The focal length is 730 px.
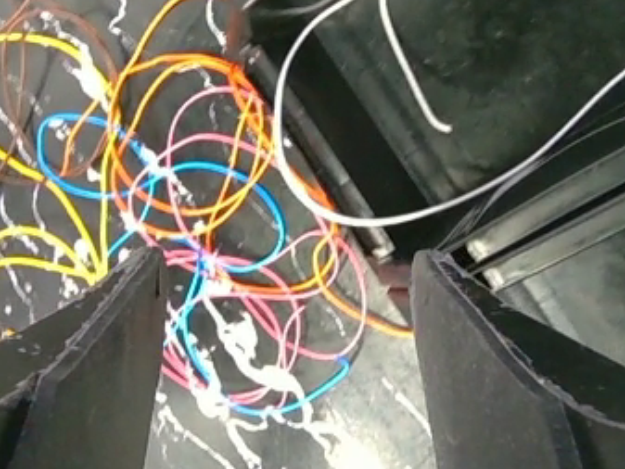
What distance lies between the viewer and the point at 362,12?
29.6cm

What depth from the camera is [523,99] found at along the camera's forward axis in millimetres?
281

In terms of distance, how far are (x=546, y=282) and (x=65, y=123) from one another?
0.259m

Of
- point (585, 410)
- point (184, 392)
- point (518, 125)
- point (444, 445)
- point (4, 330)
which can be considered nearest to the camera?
point (585, 410)

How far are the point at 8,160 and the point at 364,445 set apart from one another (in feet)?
0.834

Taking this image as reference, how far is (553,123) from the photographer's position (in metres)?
0.280

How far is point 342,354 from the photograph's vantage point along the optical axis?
0.357m

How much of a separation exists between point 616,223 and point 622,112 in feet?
0.245

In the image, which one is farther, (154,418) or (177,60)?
(154,418)

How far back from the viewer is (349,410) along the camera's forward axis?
0.366m

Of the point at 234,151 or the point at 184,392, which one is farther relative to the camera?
the point at 184,392

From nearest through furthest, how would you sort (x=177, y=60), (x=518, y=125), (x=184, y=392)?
(x=518, y=125) → (x=177, y=60) → (x=184, y=392)

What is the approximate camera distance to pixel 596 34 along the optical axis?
0.263m

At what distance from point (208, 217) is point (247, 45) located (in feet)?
0.379

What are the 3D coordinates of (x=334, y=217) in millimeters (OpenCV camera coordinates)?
(8, -7, 272)

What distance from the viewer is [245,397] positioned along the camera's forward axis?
1.286 ft

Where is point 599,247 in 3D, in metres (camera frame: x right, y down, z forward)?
(0.113, 0.005, 0.289)

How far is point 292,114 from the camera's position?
278 millimetres

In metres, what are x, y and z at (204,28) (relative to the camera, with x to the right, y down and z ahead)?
(-0.051, -0.097, 0.335)

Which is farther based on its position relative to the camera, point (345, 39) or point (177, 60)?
point (177, 60)

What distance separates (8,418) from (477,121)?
9.85 inches

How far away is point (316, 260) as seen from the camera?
341 mm

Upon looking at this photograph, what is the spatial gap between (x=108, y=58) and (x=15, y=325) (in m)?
0.193
